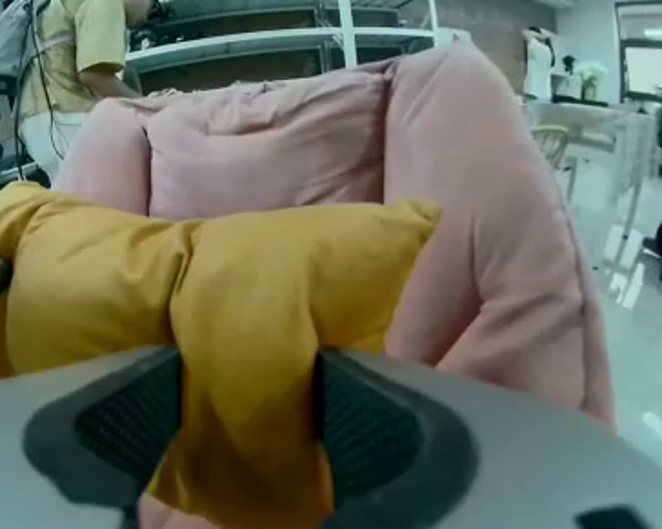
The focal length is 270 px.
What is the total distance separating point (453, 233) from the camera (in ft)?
0.806

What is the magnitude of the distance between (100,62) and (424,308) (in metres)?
0.923

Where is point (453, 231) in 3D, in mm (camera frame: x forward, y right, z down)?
(246, 109, -26)

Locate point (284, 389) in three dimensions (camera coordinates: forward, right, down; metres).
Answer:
(0.098, -0.015, 0.046)

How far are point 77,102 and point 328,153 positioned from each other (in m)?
0.810

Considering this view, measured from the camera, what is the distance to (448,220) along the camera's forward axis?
25.1 centimetres

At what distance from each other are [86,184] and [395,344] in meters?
0.449

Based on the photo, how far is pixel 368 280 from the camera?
4.31 inches

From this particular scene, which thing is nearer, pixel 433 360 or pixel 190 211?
pixel 433 360

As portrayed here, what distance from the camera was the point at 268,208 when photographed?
0.333 metres

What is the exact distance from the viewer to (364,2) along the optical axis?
203.7cm

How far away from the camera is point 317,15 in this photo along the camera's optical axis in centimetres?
204.9

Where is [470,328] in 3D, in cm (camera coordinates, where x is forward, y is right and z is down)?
(23.5, 11.7, 5.5)

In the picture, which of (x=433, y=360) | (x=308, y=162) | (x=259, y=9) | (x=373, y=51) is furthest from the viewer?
(x=373, y=51)

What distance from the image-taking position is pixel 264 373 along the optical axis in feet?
0.315

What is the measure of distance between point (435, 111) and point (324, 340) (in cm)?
27.7

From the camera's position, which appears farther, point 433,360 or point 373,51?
point 373,51

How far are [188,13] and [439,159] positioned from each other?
2.682 metres

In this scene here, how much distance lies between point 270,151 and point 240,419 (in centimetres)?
29.3

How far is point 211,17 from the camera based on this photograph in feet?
5.592

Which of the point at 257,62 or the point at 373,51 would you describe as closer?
the point at 257,62

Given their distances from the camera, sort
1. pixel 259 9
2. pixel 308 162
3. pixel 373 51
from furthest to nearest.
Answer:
1. pixel 373 51
2. pixel 259 9
3. pixel 308 162

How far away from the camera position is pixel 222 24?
5.845 ft
